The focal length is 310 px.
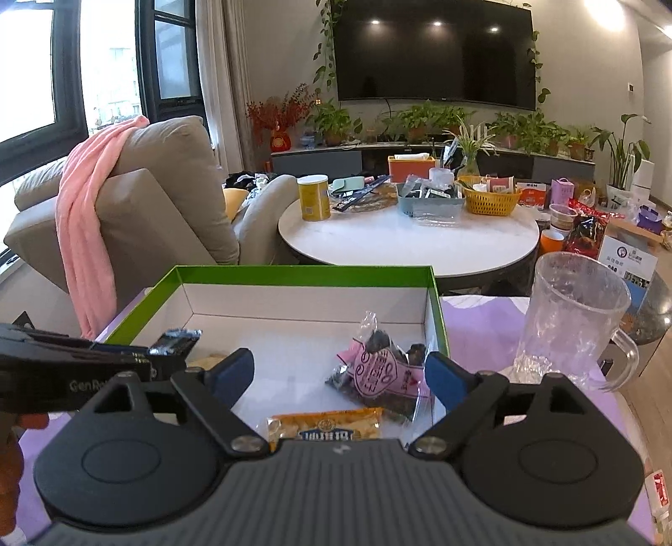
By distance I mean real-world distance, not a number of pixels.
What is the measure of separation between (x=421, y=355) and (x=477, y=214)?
0.71m

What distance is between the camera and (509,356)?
0.26m

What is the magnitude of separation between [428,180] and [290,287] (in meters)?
0.66

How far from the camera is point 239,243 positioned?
2.350ft

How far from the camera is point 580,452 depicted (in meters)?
0.04

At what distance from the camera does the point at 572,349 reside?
0.591ft

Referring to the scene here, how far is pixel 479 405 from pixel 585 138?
2.90m

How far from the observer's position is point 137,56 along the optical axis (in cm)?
115.5

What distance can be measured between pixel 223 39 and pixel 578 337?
2.51 metres

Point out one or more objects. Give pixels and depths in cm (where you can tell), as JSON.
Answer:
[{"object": "pink towel", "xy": [93, 219], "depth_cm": 36.2}, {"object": "clear plastic mug", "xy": [576, 324]}, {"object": "round white table", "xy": [408, 240], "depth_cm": 70.5}, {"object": "blue label", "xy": [326, 424], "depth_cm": 17.2}]

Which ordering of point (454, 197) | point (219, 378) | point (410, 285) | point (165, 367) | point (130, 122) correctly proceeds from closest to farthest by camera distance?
point (219, 378)
point (165, 367)
point (410, 285)
point (130, 122)
point (454, 197)

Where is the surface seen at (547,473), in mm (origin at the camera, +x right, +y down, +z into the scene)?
(39, 36, 40)

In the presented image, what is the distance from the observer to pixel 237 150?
6.774 ft

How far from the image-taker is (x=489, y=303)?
326 millimetres

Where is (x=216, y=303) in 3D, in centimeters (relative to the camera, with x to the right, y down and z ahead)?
(-13.9, 2.7, 33.5)

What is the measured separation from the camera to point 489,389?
7.8 centimetres

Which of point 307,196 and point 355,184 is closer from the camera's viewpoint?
point 307,196

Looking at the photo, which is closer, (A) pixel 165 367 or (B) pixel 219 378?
(B) pixel 219 378
